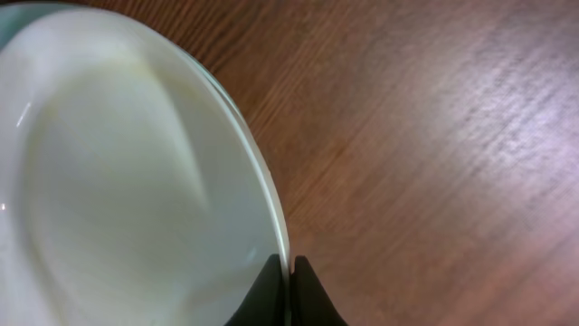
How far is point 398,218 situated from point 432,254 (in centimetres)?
3.8

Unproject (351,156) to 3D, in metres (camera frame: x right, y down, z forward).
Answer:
(0.038, -0.003, 0.175)

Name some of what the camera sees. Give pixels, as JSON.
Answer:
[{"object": "cream-white plate", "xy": [137, 182]}]

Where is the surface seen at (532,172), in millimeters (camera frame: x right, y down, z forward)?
(149, 6, 176)

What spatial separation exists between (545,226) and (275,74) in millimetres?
196

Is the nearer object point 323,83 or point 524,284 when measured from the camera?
point 323,83

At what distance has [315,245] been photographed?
0.641ft

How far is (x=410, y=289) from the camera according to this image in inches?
8.08

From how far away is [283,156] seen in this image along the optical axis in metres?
0.176

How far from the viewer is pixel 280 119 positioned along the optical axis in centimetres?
16.9

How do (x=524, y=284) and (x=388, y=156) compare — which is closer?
(x=388, y=156)

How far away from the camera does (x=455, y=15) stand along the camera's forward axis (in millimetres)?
152

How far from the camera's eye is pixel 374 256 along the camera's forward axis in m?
0.198

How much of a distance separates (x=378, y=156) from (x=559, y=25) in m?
0.112

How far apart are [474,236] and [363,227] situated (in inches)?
2.90

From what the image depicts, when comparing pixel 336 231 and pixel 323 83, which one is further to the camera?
pixel 336 231

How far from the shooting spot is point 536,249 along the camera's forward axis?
7.58 inches

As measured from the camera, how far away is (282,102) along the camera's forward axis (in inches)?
6.51
